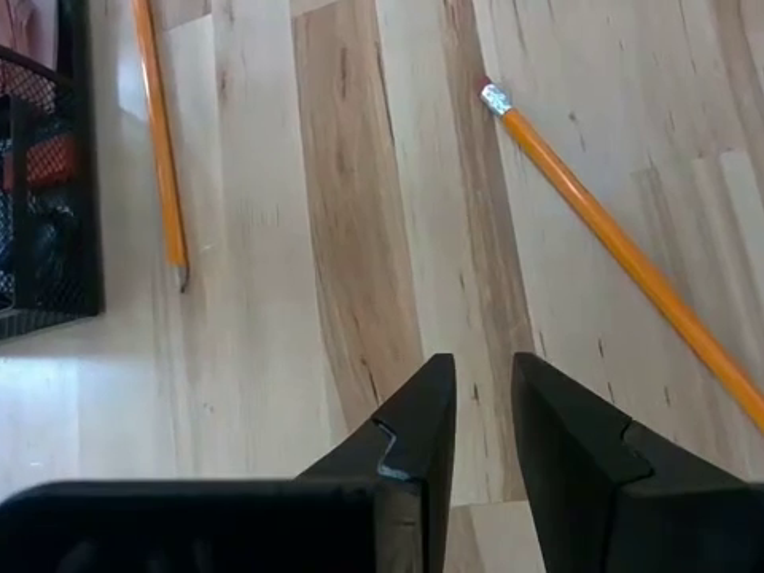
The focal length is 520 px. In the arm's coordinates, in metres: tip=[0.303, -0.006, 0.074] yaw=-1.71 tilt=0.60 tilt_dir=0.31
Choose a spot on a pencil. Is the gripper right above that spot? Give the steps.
Pencil: pixel (613, 237)
Spot straight below the gripper: (541, 383)
Error right in the image: about 0.029 m
Error up in the image: about 0.054 m
Image right, in the arm's axes = (cos(yaw), sin(yaw)) = (cos(-1.71), sin(-1.71)) = (-0.139, -0.990)
Image up, in the arm's axes = (-sin(yaw), cos(yaw)) = (0.990, -0.139)
Move = error right * image right + error up * image up = 0.029 * (-0.139, -0.990) + 0.054 * (0.990, -0.139) = (0.049, -0.036) m
Target = tip + move = (0.303, -0.006) + (0.049, -0.036) = (0.352, -0.042) m
Distance to move = sqrt(0.049^2 + (-0.036)^2) = 0.061 m
Lined up (within 0.02 m)? 0.061 >= 0.02, so no
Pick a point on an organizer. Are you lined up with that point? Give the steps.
Organizer: pixel (16, 229)
Spot straight below the gripper: (541, 383)
Error right in the image: about -0.227 m
Error up in the image: about 0.067 m
Image right, in the arm's axes = (cos(yaw), sin(yaw)) = (cos(-1.71), sin(-1.71)) = (-0.139, -0.990)
Image up, in the arm's axes = (-sin(yaw), cos(yaw)) = (0.990, -0.139)
Move = error right * image right + error up * image up = -0.227 * (-0.139, -0.990) + 0.067 * (0.990, -0.139) = (0.098, 0.215) m
Target = tip + move = (0.303, -0.006) + (0.098, 0.215) = (0.401, 0.209) m
Distance to move = sqrt(0.098^2 + 0.215^2) = 0.236 m
Lined up (within 0.02 m)? 0.236 >= 0.02, so no
